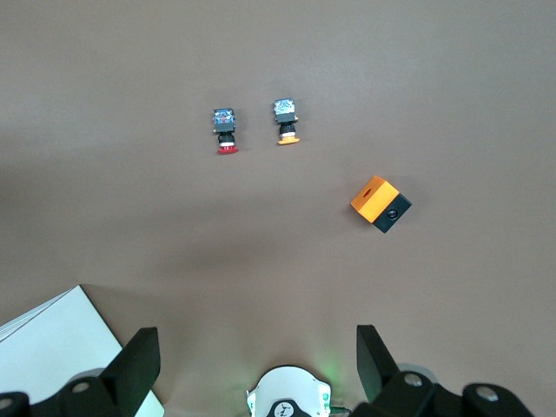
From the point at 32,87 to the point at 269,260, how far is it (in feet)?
1.803

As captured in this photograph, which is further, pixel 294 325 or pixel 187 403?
pixel 187 403

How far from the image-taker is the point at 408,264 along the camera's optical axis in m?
0.681

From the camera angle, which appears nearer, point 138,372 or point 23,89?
point 138,372

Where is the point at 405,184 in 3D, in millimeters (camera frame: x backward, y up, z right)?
(-643, 48, 240)

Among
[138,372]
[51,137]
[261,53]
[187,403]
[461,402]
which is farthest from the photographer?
[187,403]

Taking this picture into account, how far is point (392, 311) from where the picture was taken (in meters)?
0.707

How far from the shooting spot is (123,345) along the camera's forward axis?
0.735 meters

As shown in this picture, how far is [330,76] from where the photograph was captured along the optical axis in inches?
23.63

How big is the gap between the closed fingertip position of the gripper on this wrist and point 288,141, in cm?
47.6

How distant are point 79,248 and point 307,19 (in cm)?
62.4

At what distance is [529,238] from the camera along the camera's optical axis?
0.664 m

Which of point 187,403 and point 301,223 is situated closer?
point 301,223

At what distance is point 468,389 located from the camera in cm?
9.8

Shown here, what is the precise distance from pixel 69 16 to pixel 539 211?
945 millimetres

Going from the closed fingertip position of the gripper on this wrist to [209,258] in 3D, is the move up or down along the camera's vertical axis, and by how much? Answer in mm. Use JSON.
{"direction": "down", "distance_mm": 39}

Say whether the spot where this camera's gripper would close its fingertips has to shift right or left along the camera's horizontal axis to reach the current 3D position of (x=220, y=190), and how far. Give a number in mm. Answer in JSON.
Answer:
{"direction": "left", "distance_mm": 105}

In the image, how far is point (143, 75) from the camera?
0.606 metres

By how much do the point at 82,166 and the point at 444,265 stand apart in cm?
74.5

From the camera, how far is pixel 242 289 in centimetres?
70.1

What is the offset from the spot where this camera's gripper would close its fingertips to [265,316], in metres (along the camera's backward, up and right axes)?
(-0.550, -0.167, -0.020)

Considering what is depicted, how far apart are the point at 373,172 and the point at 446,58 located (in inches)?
9.18

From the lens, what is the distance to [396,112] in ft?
2.011

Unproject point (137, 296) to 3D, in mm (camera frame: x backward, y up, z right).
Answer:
(-708, -184, -301)

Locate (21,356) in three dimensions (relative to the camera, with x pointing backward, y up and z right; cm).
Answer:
(-51.8, -22.8, -40.2)

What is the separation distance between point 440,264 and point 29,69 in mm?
866

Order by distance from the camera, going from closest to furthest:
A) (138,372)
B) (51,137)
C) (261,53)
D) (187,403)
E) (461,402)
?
(461,402), (138,372), (261,53), (51,137), (187,403)
